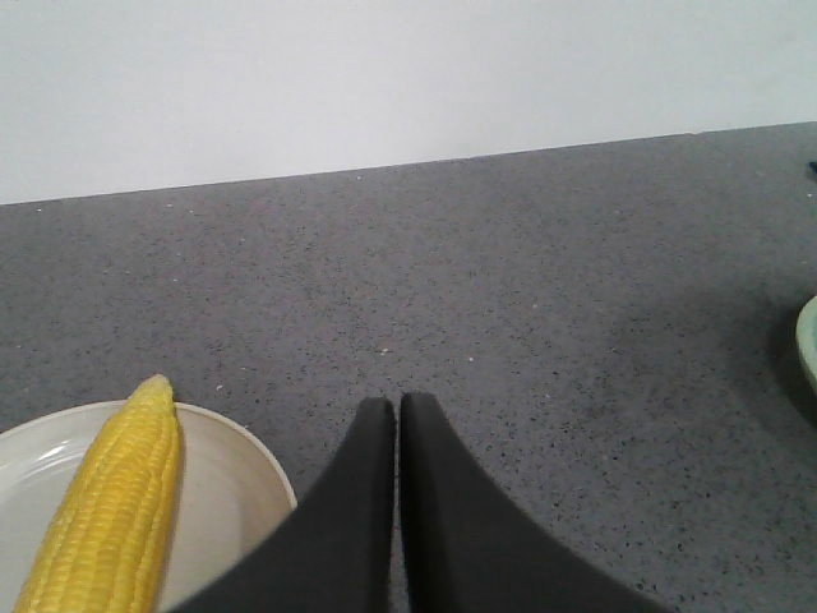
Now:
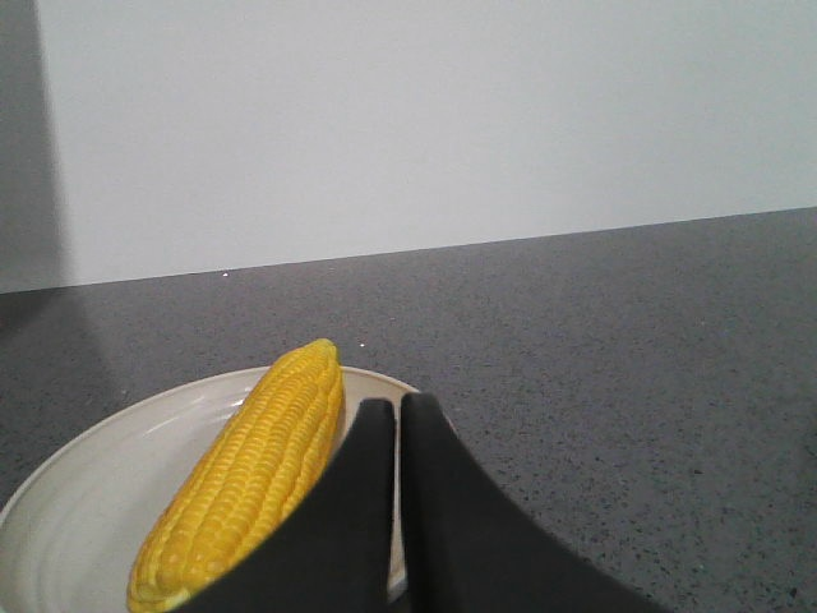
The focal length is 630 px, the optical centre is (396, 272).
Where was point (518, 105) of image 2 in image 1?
[378, 16]
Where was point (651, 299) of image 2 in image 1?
[493, 269]
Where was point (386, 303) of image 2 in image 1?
[230, 266]
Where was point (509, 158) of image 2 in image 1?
[367, 75]
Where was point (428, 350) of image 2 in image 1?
[274, 345]
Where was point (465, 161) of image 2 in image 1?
[318, 76]
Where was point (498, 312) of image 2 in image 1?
[348, 284]
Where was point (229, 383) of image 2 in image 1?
[52, 419]
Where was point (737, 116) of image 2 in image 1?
[596, 41]
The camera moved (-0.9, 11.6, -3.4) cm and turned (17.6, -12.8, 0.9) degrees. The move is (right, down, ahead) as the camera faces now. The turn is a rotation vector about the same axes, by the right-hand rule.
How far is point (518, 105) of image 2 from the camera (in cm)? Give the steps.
Match in image 1: (378, 16)
Lens distortion: small
Corrected for the turn = (378, 16) rotated by (-17.6, 12.8, -0.9) degrees = (515, 220)
Shift in y = 220 - 105 = 115 px
Pixels from centre = 220 - 272 = -52 px
Depth = (focal length * move down - pixels from centre * move ahead) / shift = (630 * 11.6 - (-52) * (-3.4)) / 115 = (7308 - 176.8) / 115 = 7131.2 / 115 = 62.0 cm
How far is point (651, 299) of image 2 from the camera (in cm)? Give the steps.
Match in image 1: (493, 269)
Lens distortion: small
Corrected for the turn = (493, 269) rotated by (-17.6, 12.8, -0.9) degrees = (656, 473)
Shift in y = 473 - 299 = 174 px
Pixels from centre = 473 - 272 = 201 px
Depth = (focal length * move down - pixels from centre * move ahead) / shift = (630 * 11.6 - 201 * (-3.4)) / 174 = (7308 - (-683.4)) / 174 = 7991.4 / 174 = 45.9 cm
